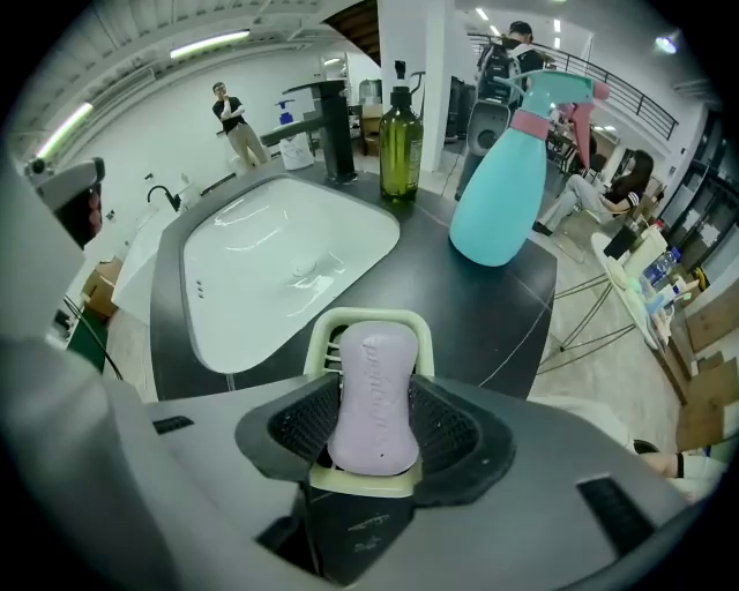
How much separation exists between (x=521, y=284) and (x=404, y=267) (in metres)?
0.13

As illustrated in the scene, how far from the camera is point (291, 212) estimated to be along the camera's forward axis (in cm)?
25.6

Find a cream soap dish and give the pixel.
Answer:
[368,314]

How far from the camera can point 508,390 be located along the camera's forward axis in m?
0.11

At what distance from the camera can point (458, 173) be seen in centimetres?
188.3

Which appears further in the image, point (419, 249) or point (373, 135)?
point (373, 135)

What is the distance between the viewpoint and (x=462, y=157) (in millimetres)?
1749

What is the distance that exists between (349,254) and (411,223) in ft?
0.31

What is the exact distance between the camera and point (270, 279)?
180 mm

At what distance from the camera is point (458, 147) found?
1969 millimetres

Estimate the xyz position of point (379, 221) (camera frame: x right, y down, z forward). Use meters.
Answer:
(0.011, -0.093, 0.225)

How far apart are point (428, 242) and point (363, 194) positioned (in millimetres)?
152

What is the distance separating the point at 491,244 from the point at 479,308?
0.07 meters

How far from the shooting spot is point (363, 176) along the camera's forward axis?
314mm

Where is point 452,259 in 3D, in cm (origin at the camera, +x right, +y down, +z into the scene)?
(8.9, -3.4, 18.0)

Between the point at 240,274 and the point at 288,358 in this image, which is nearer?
the point at 288,358

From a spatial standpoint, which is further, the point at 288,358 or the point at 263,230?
the point at 263,230

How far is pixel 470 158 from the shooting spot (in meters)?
1.20
